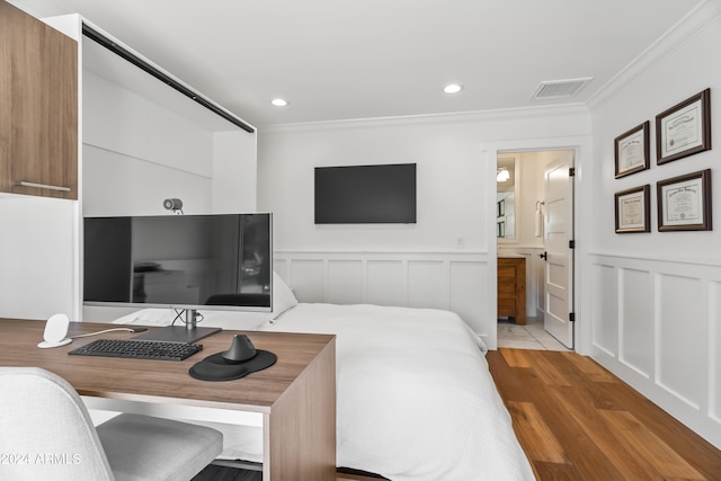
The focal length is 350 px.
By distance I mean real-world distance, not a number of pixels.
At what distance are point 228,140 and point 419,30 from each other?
1.92 metres

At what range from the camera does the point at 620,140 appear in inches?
112

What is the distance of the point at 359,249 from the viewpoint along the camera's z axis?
3816 millimetres

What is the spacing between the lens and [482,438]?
1.34 metres

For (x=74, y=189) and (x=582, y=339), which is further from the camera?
(x=582, y=339)

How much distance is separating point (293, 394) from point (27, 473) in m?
0.54

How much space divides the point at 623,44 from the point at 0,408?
334 centimetres

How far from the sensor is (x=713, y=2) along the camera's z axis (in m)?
1.87

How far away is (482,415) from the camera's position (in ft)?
4.51

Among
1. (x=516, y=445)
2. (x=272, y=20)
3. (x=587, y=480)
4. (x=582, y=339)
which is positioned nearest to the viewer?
(x=516, y=445)

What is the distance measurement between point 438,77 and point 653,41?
138cm

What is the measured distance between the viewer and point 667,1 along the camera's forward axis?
1.90m

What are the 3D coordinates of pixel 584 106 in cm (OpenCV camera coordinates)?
(215, -129, 336)

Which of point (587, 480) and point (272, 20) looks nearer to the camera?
point (587, 480)

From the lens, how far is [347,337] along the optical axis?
1942mm

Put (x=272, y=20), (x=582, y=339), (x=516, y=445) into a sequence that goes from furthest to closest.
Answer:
(x=582, y=339)
(x=272, y=20)
(x=516, y=445)

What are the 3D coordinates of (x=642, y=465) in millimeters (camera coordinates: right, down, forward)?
(1404, 1121, 1742)

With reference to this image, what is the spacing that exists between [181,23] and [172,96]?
1.74 ft

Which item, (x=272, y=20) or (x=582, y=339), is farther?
(x=582, y=339)

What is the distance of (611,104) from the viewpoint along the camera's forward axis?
118 inches

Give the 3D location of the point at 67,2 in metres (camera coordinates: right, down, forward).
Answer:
(-1.55, -1.25, 1.85)

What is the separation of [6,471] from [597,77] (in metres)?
3.76

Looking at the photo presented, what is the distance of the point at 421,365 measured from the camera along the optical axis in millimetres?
1569
